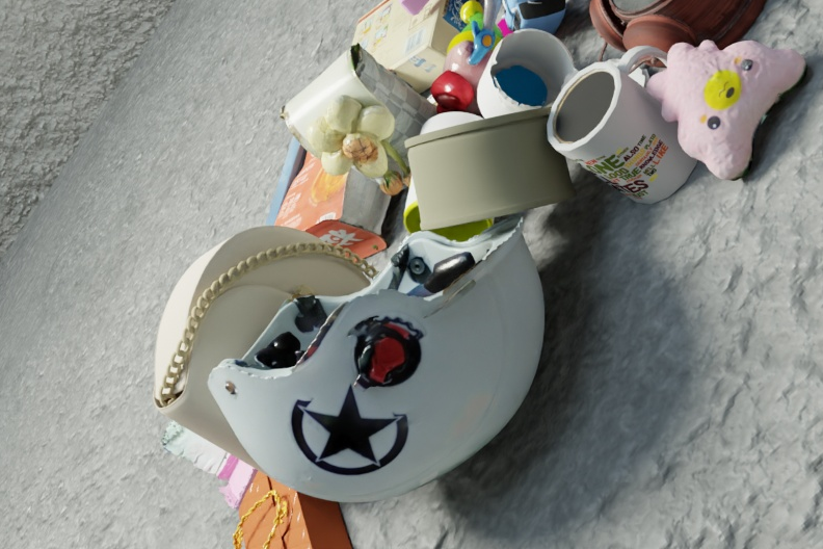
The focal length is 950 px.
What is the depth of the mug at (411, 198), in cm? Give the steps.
Opposite edges: (450, 111), (450, 240)
True size ~ 12.2 cm
Size in pixels = 240 - 111 = 129 px
Depth = focal length * true size / size in pixels = 950 * 12.2 / 129 = 89.8 cm
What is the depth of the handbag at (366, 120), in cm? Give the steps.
Opposite edges: (296, 94), (406, 184)
True size ~ 14.5 cm
Size in pixels = sqrt((406 - 296)**2 + (184 - 94)**2) = 142 px
Depth = focal length * true size / size in pixels = 950 * 14.5 / 142 = 97.0 cm
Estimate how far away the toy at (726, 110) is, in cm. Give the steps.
Opposite edges: (791, 49), (714, 176)
True size ~ 10.4 cm
Size in pixels = sqrt((791 - 714)**2 + (176 - 49)**2) = 149 px
Depth = focal length * true size / size in pixels = 950 * 10.4 / 149 = 66.3 cm
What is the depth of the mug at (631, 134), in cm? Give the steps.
Opposite edges: (639, 46), (639, 202)
True size ~ 11.8 cm
Size in pixels = 202 - 46 = 156 px
Depth = focal length * true size / size in pixels = 950 * 11.8 / 156 = 71.9 cm
